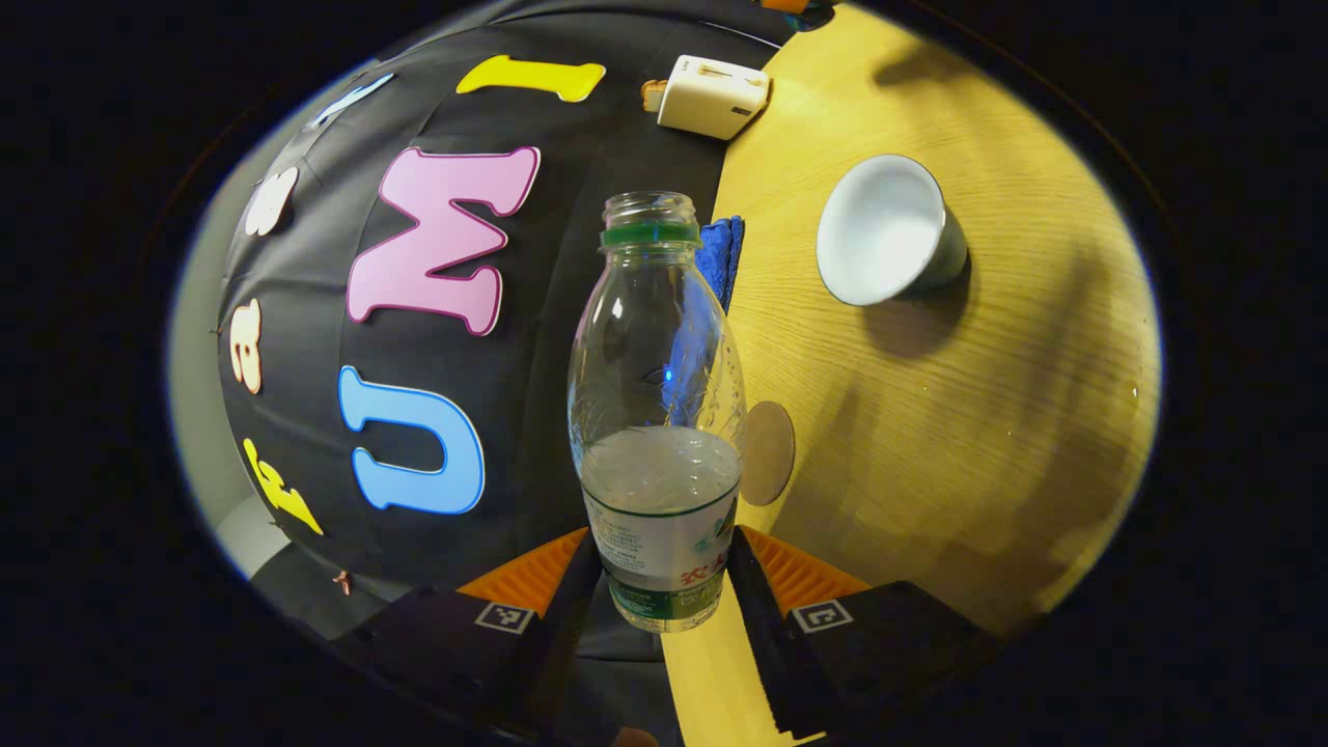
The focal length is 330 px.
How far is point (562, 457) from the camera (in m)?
0.555
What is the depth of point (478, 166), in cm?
36.4
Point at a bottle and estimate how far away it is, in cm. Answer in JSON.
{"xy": [657, 406], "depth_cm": 9.0}
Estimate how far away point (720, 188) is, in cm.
50.1
